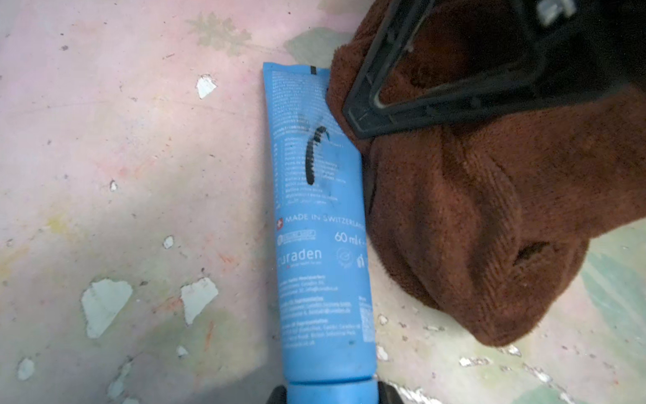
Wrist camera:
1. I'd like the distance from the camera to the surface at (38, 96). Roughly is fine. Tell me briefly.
I'd estimate 14 centimeters.
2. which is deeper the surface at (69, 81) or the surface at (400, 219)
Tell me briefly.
The surface at (69, 81) is further away.
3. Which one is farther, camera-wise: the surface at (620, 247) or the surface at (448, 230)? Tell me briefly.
The surface at (620, 247) is more distant.
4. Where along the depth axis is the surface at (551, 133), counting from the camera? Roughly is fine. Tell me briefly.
It's about 8 centimeters away.
